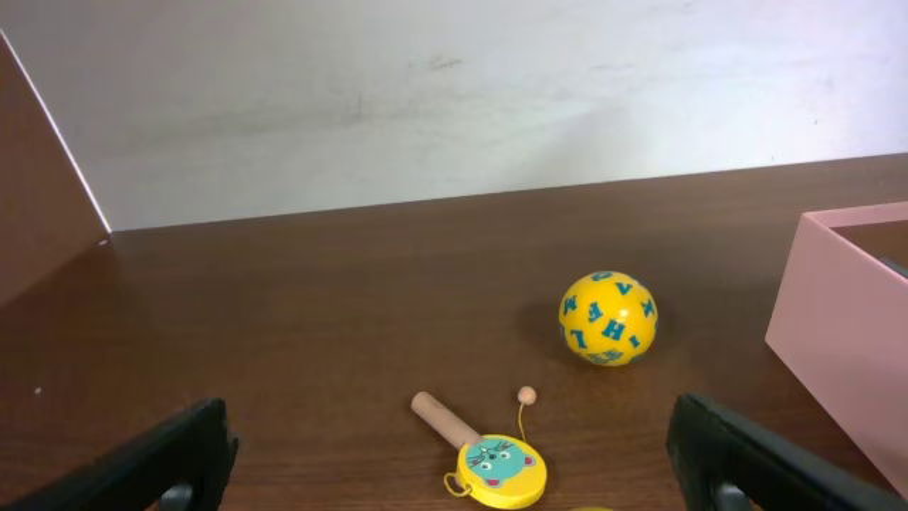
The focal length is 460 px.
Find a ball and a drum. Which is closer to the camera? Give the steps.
Ball: pixel (607, 318), depth: about 29.8 cm
Drum: pixel (495, 470), depth: about 25.0 cm
Compare the depths: 25.0 < 29.8
Answer: drum
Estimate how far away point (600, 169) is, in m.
0.594
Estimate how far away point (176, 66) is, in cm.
54.0
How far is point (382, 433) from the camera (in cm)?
30.4
